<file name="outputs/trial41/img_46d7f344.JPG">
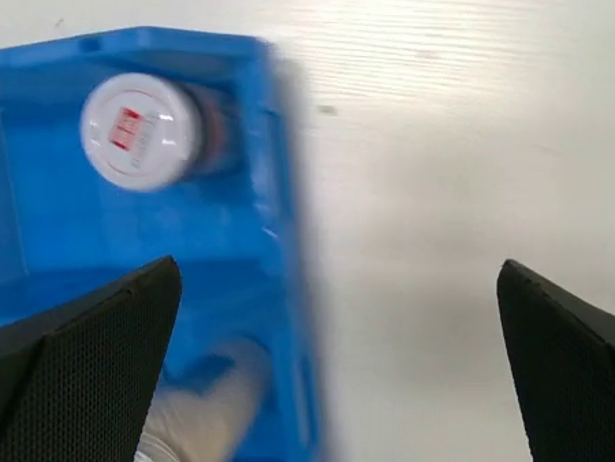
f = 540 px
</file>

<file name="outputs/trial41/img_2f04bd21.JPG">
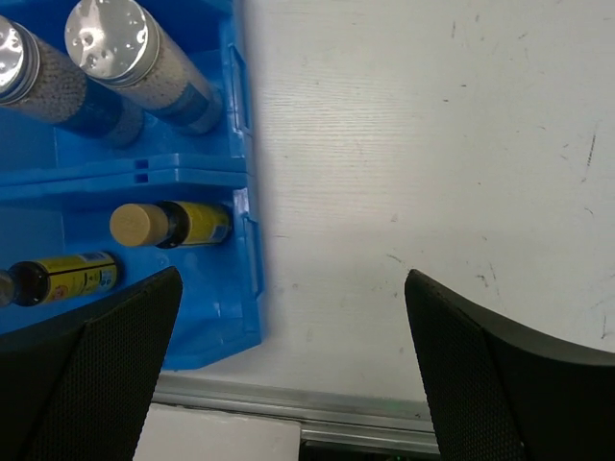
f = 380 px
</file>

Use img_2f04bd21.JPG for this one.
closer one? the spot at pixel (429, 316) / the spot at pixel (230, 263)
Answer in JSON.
{"result": "spot at pixel (429, 316)"}
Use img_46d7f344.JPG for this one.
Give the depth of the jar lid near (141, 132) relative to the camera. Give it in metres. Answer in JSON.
{"result_m": 0.286}
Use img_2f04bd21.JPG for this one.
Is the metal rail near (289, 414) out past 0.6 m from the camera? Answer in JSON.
{"result": false}
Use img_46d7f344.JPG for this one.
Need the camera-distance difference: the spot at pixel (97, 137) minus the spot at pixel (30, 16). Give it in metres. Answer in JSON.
{"result_m": -0.116}
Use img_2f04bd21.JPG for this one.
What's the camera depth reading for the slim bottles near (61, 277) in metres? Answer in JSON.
{"result_m": 0.313}
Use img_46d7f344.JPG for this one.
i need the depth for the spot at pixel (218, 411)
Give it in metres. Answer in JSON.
{"result_m": 0.309}
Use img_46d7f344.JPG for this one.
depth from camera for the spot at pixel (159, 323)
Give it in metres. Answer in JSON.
{"result_m": 0.139}
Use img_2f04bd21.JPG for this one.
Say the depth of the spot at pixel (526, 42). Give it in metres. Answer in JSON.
{"result_m": 0.354}
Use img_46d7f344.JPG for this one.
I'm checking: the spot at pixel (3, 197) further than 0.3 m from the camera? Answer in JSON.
{"result": true}
